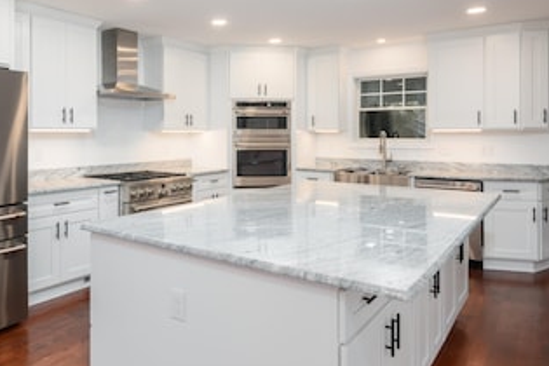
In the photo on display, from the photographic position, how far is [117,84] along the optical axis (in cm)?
438

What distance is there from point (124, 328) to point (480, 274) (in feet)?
12.7

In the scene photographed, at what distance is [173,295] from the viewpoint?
6.52ft

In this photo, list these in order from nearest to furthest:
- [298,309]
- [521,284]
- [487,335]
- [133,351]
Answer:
[298,309] → [133,351] → [487,335] → [521,284]

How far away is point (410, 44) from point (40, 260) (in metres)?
4.63

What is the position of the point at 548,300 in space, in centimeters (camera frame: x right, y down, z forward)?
(213, 90, 433)

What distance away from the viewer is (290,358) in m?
1.73

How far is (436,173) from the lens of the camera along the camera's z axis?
17.4 feet

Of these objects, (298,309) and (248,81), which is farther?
(248,81)

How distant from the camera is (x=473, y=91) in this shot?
17.4ft

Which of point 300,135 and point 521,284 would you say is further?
point 300,135

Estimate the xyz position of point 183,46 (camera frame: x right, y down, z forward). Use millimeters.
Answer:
(-1089, -1627, 5404)

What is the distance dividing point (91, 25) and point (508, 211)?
14.4ft

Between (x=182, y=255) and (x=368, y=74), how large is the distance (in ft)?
15.3

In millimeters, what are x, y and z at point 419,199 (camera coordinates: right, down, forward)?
(891, 83, 3258)

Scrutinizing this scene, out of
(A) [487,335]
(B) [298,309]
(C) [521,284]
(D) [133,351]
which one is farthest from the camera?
(C) [521,284]

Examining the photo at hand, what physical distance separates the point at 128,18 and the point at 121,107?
1.12 metres

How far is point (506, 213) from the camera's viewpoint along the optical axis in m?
5.06

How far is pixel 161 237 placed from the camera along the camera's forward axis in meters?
1.96

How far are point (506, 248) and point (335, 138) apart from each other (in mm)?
2286

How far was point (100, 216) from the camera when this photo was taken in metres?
4.06

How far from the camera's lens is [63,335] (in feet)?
10.3
